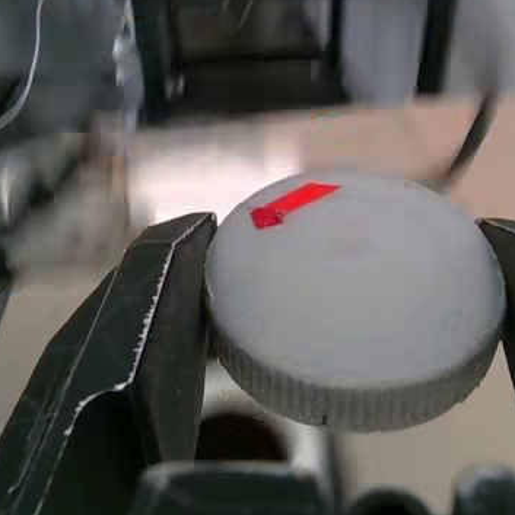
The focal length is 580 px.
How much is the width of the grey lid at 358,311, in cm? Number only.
4.4
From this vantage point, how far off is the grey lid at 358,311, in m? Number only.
0.084
